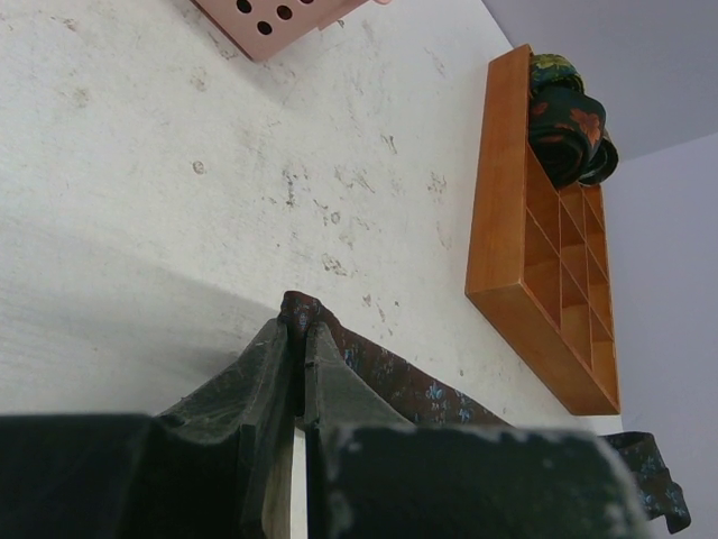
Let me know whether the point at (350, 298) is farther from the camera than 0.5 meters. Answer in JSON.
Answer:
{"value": false}
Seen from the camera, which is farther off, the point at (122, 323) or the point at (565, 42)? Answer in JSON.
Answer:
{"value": "point at (565, 42)"}
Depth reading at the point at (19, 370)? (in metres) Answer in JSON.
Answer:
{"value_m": 0.151}
